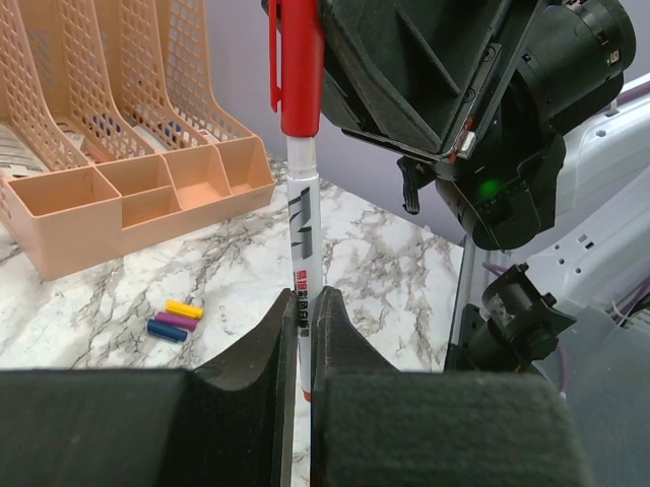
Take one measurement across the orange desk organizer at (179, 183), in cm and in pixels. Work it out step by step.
True size ≈ 32.7 cm
Opposite edges: (22, 139), (260, 139)
Apparent size = 260 - 22 = 238 px
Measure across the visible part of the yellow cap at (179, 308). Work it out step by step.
True size ≈ 4.1 cm
Opposite edges: (167, 305), (203, 316)
Apparent size = sqrt((203 - 167)^2 + (316 - 305)^2) = 38 px
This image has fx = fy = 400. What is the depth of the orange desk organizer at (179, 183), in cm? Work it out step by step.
Distance = focal length * true size / apparent size = 400 * 32.7 / 238 = 55.0 cm
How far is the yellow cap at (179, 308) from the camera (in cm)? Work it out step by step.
Distance = focal length * true size / apparent size = 400 * 4.1 / 38 = 43.2 cm
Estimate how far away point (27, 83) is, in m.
0.48
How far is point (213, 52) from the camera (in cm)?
73.2
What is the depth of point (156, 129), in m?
0.63
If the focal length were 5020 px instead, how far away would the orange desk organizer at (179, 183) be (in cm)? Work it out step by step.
Distance = focal length * true size / apparent size = 5020 * 32.7 / 238 = 689.7 cm
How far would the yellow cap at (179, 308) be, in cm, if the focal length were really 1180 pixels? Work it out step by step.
Distance = focal length * true size / apparent size = 1180 * 4.1 / 38 = 127.3 cm
